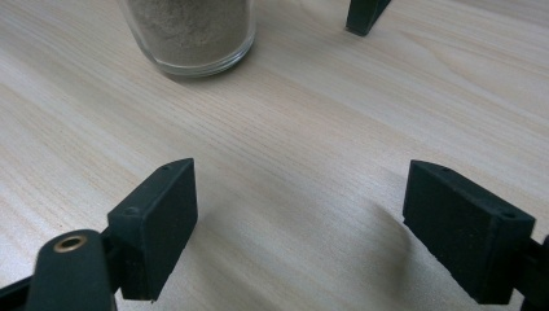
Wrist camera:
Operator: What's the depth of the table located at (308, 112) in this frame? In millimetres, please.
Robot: 161 mm
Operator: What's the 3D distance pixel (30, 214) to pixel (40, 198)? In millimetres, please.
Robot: 8 mm
